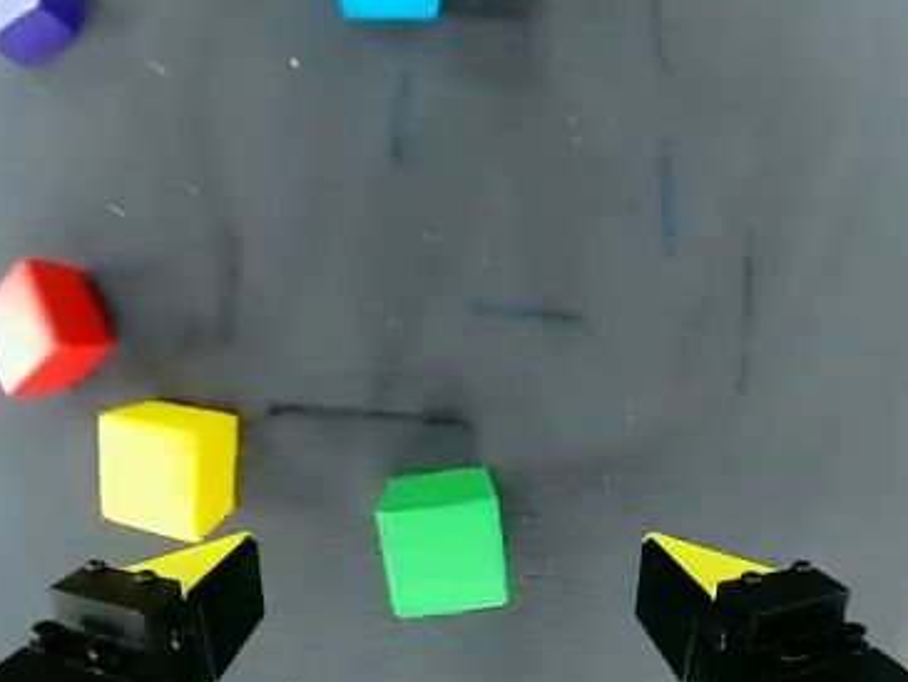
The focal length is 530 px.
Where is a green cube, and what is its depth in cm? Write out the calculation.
Location: (439, 523)
Edge pixels: (380, 551), (501, 535)
Size in pixels = √((501 - 380)² + (551 - 535)²) = 122 px
Physical size ≈ 2.9 cm
Distance = focal length · physical size / size in pixels = 530 · 2.9 / 122 = 12.6 cm
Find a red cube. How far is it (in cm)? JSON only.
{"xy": [41, 319], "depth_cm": 10.9}
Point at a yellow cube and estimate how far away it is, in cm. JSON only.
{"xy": [167, 456], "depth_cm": 11.4}
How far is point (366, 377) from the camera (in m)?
0.146
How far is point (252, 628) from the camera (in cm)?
9.5
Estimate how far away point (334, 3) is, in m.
0.139
